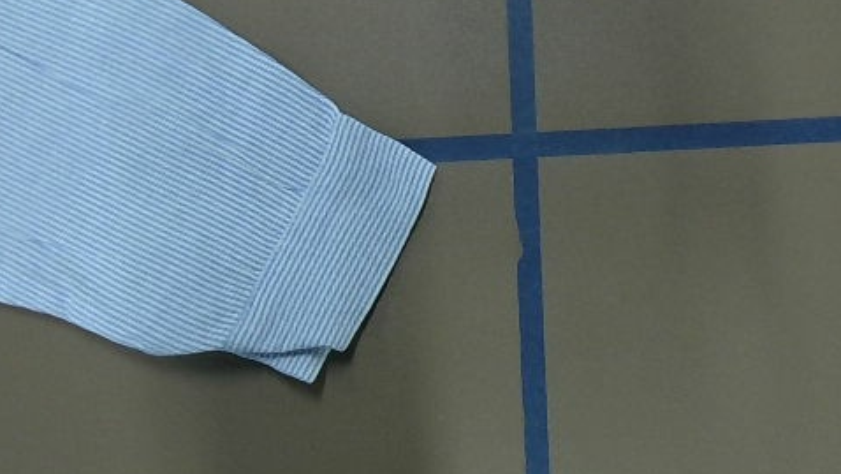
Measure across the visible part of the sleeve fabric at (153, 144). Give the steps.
Actual size ~ 13.4 cm
Edges: (77, 325), (207, 19)
Apparent size = sqrt((207 - 77)**2 + (325 - 19)**2) = 332 px
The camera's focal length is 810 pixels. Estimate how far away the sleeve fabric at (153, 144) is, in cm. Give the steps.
Distance from the camera = focal length * actual size / apparent size = 810 * 13.4 / 332 = 32.7 cm
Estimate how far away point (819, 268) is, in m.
0.33
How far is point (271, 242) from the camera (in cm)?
32.8
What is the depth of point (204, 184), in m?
0.33
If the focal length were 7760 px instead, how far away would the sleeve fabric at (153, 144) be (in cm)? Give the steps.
Distance from the camera = focal length * actual size / apparent size = 7760 * 13.4 / 332 = 313.2 cm
